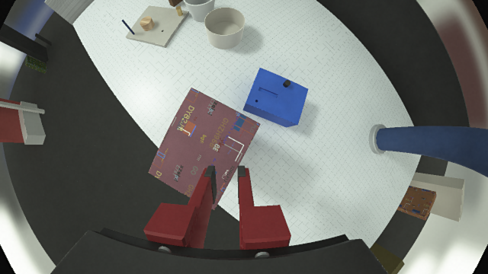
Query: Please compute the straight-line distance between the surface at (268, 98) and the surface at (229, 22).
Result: about 24 cm
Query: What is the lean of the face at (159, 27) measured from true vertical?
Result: about 89°
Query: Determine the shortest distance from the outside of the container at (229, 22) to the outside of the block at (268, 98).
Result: about 10 cm
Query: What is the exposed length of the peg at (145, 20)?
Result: about 3 cm
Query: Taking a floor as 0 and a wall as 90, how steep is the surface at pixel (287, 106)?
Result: about 0°
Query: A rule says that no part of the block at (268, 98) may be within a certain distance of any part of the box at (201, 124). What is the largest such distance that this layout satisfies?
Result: about 4 cm
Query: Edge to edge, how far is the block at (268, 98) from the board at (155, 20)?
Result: about 24 cm
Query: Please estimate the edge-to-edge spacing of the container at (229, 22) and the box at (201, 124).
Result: about 16 cm
